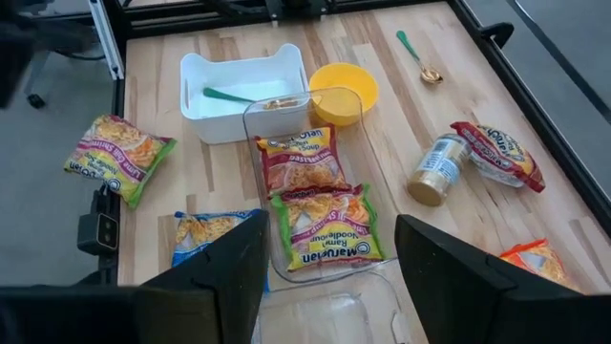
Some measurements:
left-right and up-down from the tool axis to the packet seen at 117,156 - 28.6 centimeters to the left, then 7.9 centimeters down
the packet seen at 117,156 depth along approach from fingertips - 33.4 centimeters
